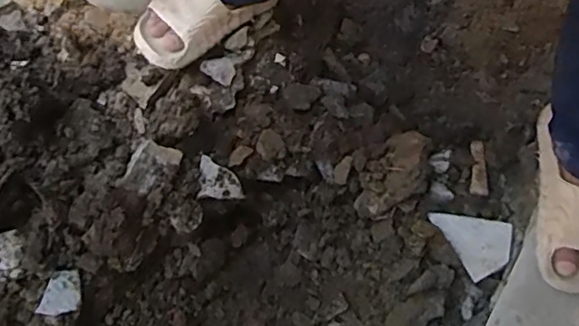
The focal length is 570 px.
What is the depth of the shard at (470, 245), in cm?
89.1
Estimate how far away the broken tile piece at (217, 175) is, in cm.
90.5
